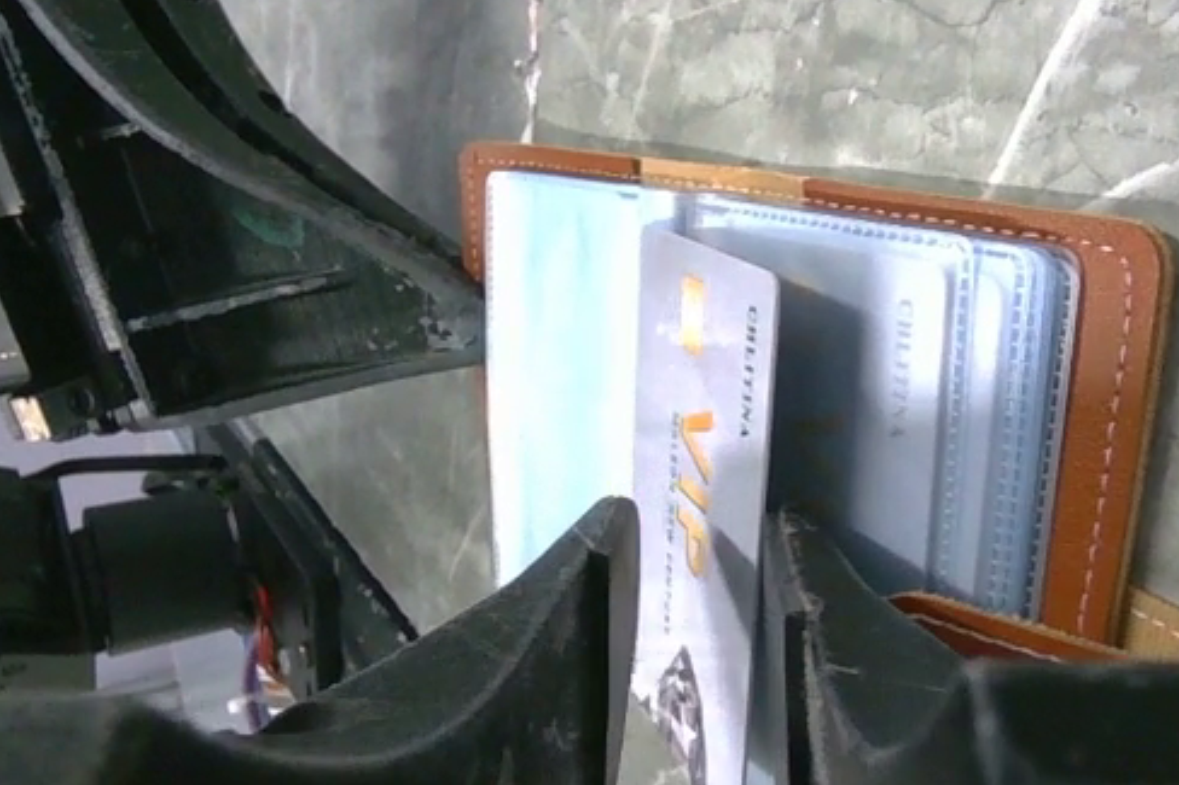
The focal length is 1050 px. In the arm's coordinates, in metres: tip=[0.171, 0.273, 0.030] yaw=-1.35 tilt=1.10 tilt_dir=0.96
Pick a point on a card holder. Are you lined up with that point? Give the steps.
Card holder: pixel (1088, 607)
Spot straight below the gripper: (732, 523)
Gap right in the picture ≈ 0.051 m
Gap up in the picture ≈ -0.002 m
Picture right, in the arm's axes = (cos(yaw), sin(yaw)) = (cos(-1.35), sin(-1.35)) = (0.219, -0.976)
Picture up, in the arm's axes = (-sin(yaw), cos(yaw)) = (0.976, 0.219)
Move = gap right × picture right + gap up × picture up = 0.051 × (0.219, -0.976) + (-0.002) × (0.976, 0.219) = (0.009, -0.050) m
New position = tip + move = (0.171, 0.273) + (0.009, -0.050) = (0.180, 0.223) m
Distance to move = √(0.009² + (-0.050)²) = 0.051 m
Lined up (within 0.02 m)? 0.051 ≥ 0.02, so no
